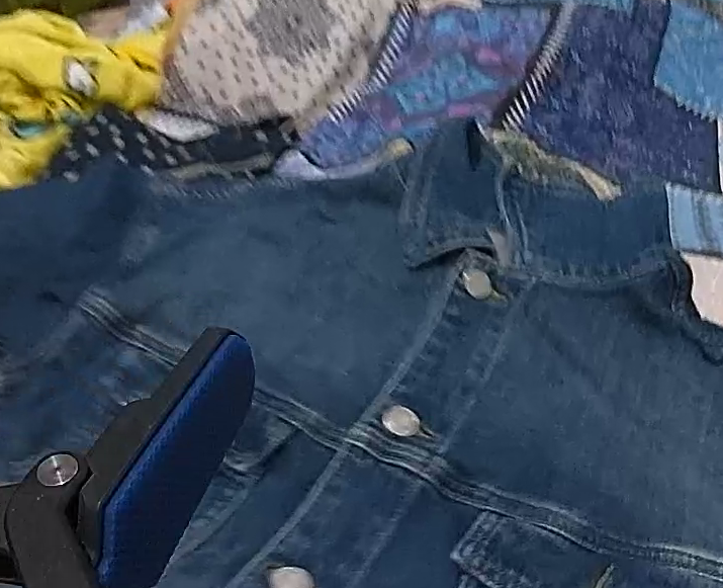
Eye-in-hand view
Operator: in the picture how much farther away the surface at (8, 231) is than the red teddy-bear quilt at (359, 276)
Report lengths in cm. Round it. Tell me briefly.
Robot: I don't see any red teddy-bear quilt in this image.
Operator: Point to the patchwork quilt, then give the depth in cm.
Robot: (613, 70), 57 cm
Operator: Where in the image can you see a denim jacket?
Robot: (489, 404)
